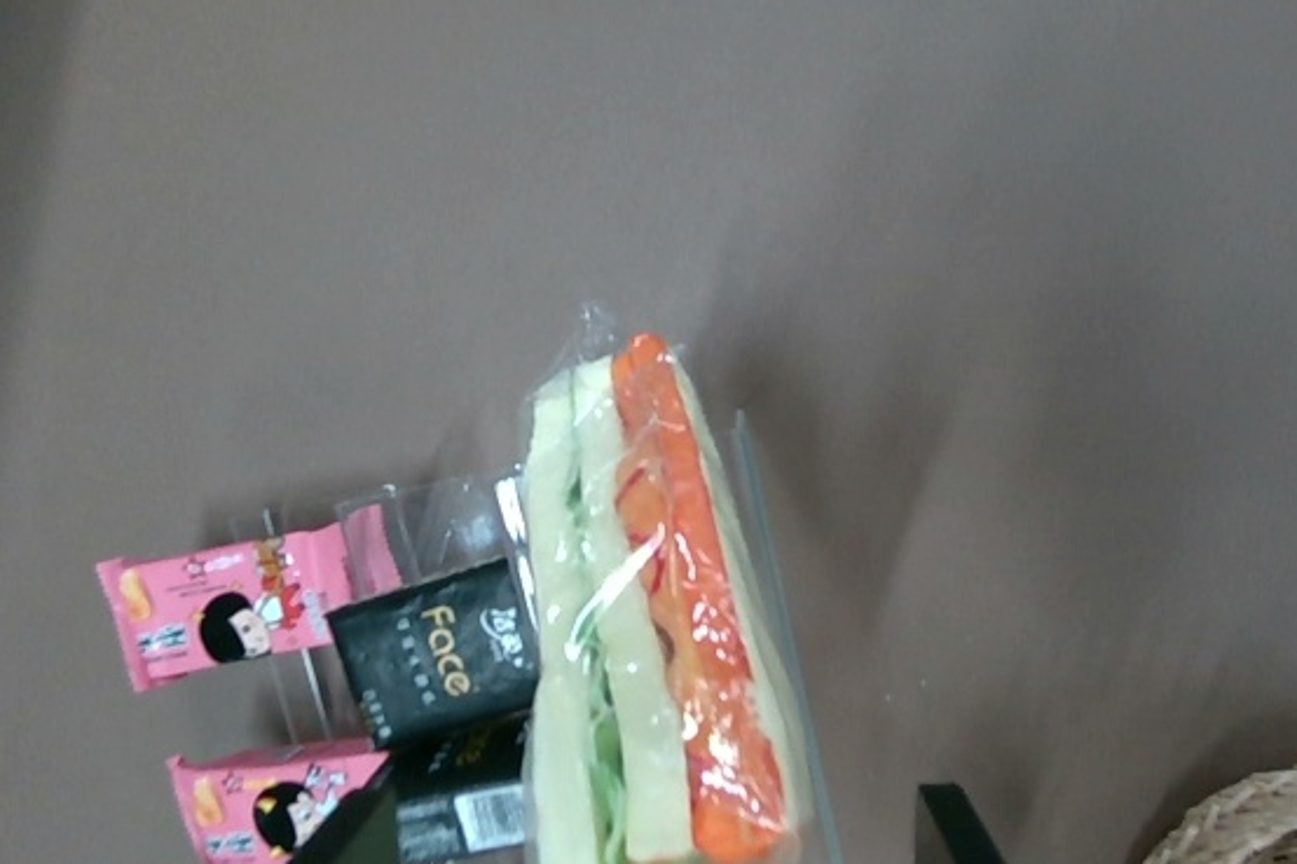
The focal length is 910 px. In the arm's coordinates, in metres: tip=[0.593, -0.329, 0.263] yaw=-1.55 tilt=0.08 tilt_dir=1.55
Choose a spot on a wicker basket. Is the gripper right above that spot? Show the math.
Wicker basket: pixel (1251, 853)
Spot straight below the gripper: (688, 723)
Error right in the picture ≈ 0.204 m
Error up in the picture ≈ -0.126 m
Picture right, in the arm's axes = (cos(yaw), sin(yaw)) = (cos(-1.55), sin(-1.55)) = (0.021, -1.000)
Picture up, in the arm's axes = (-sin(yaw), cos(yaw)) = (1.000, 0.021)
Move = error right × picture right + error up × picture up = 0.204 × (0.021, -1.000) + (-0.126) × (1.000, 0.021) = (-0.122, -0.207) m
Goal = tip + move = (0.593, -0.329) + (-0.122, -0.207) = (0.471, -0.536) m
Distance to move = √((-0.122)² + (-0.207)²) = 0.240 m
Lined up (within 0.02 m)? 0.240 ≥ 0.02, so no
